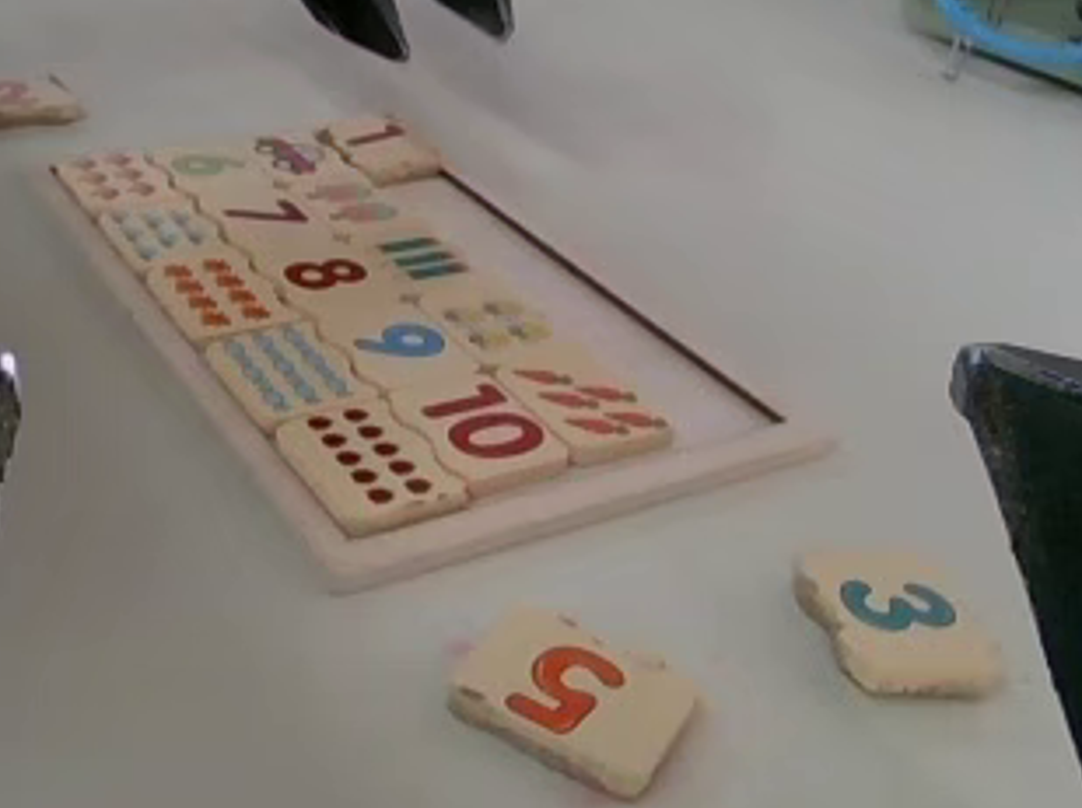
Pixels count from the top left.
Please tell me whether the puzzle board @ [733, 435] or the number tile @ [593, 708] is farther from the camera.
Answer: the puzzle board
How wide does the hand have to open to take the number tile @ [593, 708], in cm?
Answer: 3.5 centimeters
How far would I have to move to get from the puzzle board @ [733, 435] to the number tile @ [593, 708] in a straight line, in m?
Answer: 0.101 meters
